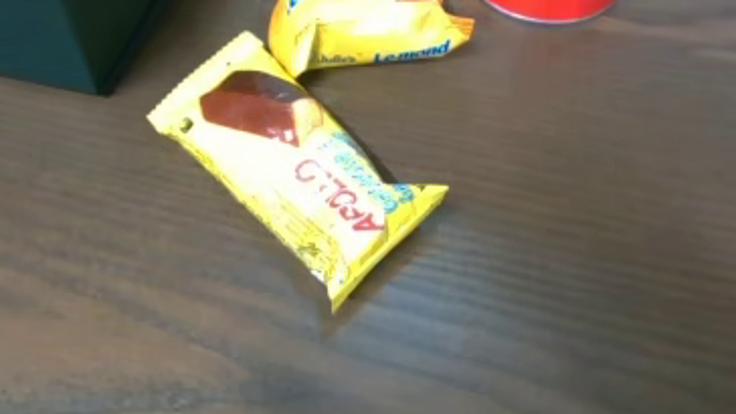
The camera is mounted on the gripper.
From where the picture was taken, the spot at x=449, y=354 is about 20.4 cm away.
The spot at x=310, y=27 and the spot at x=247, y=166 sit about 6.4 cm from each other.
Between the spot at x=550, y=11 and the spot at x=247, y=166, the one that lies farther from the camera is the spot at x=550, y=11.
In the real scene, the spot at x=550, y=11 and the spot at x=563, y=81 are separated by 3.4 cm, point to point.
The camera depth at the spot at x=225, y=106 is 23.3 cm.
The z-distance from the camera to the spot at x=563, y=81 is 27.5 cm.
The estimated depth of the spot at x=310, y=27 from the camera is 25.1 cm.
From where the picture was taken, the spot at x=393, y=243 is about 20.8 cm away.
